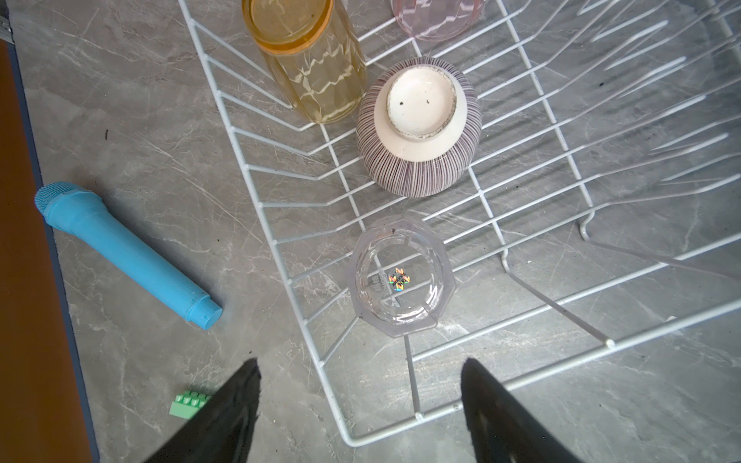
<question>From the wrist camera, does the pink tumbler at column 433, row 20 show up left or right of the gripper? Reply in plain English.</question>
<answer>Measured against the claw, the pink tumbler at column 433, row 20 lies right.</answer>
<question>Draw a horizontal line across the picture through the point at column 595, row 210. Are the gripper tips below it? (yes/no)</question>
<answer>Yes.</answer>
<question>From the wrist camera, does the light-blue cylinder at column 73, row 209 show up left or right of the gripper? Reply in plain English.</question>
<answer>Measured against the claw, the light-blue cylinder at column 73, row 209 lies left.</answer>
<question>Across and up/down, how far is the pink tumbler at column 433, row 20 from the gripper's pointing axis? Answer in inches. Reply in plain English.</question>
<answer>The sideways and vertical offset from the gripper's axis to the pink tumbler at column 433, row 20 is 2.9 in to the right and 5.6 in up.</answer>
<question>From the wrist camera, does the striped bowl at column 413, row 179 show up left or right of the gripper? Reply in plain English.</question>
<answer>Measured against the claw, the striped bowl at column 413, row 179 lies right.</answer>
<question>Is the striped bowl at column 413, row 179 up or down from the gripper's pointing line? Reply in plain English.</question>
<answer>In the gripper's own frame, pointing straight at the striped bowl at column 413, row 179 requires the gripper to move up.</answer>
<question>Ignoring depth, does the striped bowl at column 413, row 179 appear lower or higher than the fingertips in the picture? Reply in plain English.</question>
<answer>The striped bowl at column 413, row 179 is higher in the picture.</answer>
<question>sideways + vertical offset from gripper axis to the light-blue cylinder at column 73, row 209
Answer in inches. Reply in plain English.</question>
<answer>To line the gripper up with the light-blue cylinder at column 73, row 209 in its own frame, it should move 12.0 in to the left and 0.8 in down.</answer>
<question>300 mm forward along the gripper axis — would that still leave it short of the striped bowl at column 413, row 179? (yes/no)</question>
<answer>No</answer>
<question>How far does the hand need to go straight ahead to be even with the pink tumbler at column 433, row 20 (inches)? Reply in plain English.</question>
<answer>Ignoring sideways offset, the pink tumbler at column 433, row 20 is ahead of the fingertips along the gripper's axis by 9.6 in.</answer>
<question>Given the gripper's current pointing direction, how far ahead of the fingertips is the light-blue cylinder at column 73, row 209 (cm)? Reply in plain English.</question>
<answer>In the pointing direction, the distance still to close between the jaws and the light-blue cylinder at column 73, row 209 is 19.9 cm.</answer>
